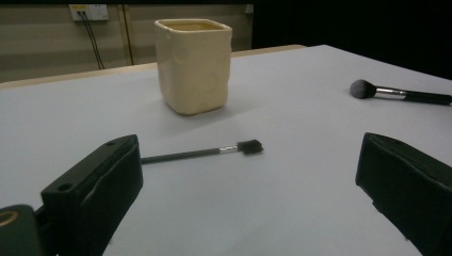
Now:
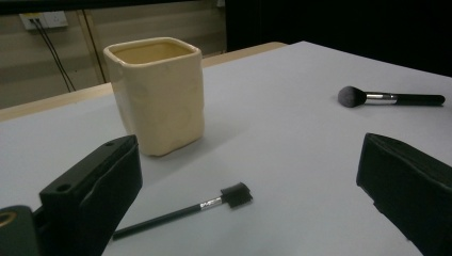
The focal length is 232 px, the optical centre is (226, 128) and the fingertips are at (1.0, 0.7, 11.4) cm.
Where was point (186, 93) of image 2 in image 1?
[216, 62]
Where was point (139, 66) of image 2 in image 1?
[183, 32]
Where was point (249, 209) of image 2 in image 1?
[260, 158]
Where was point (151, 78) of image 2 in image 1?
[192, 44]
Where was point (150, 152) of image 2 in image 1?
[182, 109]
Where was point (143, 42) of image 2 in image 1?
[185, 20]
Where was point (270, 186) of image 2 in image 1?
[279, 144]
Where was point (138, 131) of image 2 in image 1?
[174, 90]
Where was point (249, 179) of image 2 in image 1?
[262, 138]
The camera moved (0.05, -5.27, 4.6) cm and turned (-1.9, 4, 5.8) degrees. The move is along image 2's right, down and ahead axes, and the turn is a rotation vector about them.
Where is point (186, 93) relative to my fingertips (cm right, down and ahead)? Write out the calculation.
Match in image 1: (216, 62)
Lens distortion: small
Without the rotation = (216, 62) rotated by (1.9, -4, -5.8) degrees = (192, 55)
Shift in y = 55 - 93 = -38 px
Pixels from centre = 55 - 128 = -73 px
Depth = (focal length · move down - pixels from centre · move ahead) / shift = (232 · (-5.27) - (-73) · 4.6) / (-38) = (-1222.64 - (-335.8)) / (-38) = -886.84 / (-38) = 23.3 cm
Right of the camera = (x - centre x) · depth / focal length = (186 - 226) · 23.3 / 232 = -4.0 cm
Down from the camera = (y - centre y) · depth / focal length = (93 - 128) · 23.3 / 232 = -3.5 cm
Offset = (right, down, depth) - fingertips = (-4.0, -3.5, 23.3) - (1.0, 0.7, 11.4) = (-5.0, -4.2, 11.9) cm
If I closed now, would that point be between the fingertips? no
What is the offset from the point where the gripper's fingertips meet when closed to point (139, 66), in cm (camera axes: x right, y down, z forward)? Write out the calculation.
Match in image 1: (183, 32)
Lens distortion: small
Without the rotation = (183, 32) rotated by (1.9, -4, -5.8) degrees = (155, 27)
Shift in y = 27 - 66 = -39 px
Pixels from centre = 27 - 128 = -101 px
Depth = (focal length · move down - pixels from centre · move ahead) / shift = (232 · (-5.27) - (-101) · 4.6) / (-39) = (-1222.64 - (-464.6)) / (-39) = -758.04 / (-39) = 19.4 cm
Right of the camera = (x - centre x) · depth / focal length = (139 - 226) · 19.4 / 232 = -7.3 cm
Down from the camera = (y - centre y) · depth / focal length = (66 - 128) · 19.4 / 232 = -5.2 cm
Offset = (right, down, depth) - fingertips = (-7.3, -5.2, 19.4) - (1.0, 0.7, 11.4) = (-8.3, -5.9, 8.0) cm
If I closed now, would that point be between the fingertips? no
